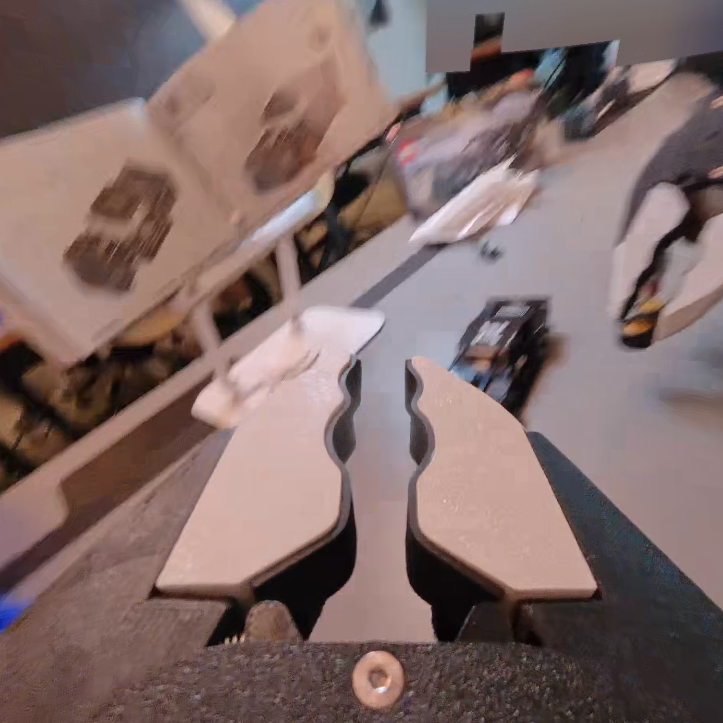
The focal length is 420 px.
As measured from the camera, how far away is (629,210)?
0.290 m

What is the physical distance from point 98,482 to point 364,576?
361mm

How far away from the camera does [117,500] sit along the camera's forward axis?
437 mm

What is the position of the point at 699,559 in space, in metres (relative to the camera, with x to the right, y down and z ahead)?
(0.179, 0.105, 0.204)

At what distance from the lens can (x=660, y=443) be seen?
0.264 meters

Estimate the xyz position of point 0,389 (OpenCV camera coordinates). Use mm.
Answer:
(-1374, 121, 1696)

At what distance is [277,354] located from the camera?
54.3 cm

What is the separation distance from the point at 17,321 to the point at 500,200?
614mm

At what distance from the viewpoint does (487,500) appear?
7.5 cm

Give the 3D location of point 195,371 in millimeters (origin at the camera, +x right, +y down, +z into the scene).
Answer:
(-236, 19, 619)

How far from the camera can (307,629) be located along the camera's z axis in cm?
24.5

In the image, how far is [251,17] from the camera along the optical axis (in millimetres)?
364

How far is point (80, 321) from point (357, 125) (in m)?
0.284

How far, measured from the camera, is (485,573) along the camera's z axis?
0.062 m

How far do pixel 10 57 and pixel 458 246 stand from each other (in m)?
0.503

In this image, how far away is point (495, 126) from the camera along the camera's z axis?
0.715 m
